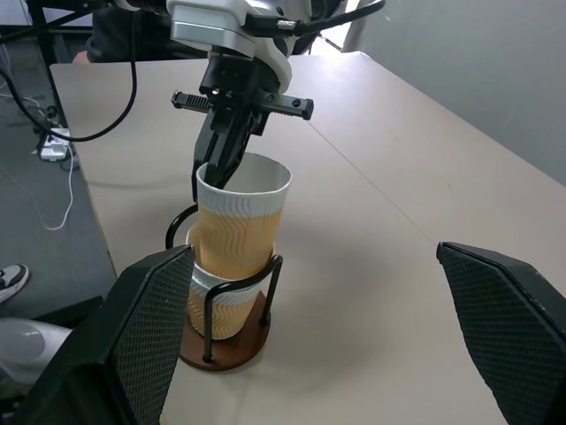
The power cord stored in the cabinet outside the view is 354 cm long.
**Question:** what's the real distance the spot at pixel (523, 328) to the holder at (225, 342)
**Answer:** 288 millimeters

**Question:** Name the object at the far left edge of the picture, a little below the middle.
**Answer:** A black and white shoe

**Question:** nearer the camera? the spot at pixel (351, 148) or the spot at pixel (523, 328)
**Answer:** the spot at pixel (523, 328)

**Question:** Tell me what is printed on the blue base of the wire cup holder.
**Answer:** The holder's base is brown, not blue, and no printing is visible on it.

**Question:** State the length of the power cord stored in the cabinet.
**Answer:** 354 cm

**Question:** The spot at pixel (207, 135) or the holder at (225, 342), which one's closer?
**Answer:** the spot at pixel (207, 135)

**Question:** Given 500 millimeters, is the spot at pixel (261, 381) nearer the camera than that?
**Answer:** yes

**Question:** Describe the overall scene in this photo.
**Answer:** A robot gripper reaches down to paper cups stacked in a wire holder with a round brown base on a pale tabletop. Dark ridged gripper fingers frame the bottom corners of the view. A grey floor with cables and part of a shoe can be seen at the left, with a plain grey wall at the upper right.

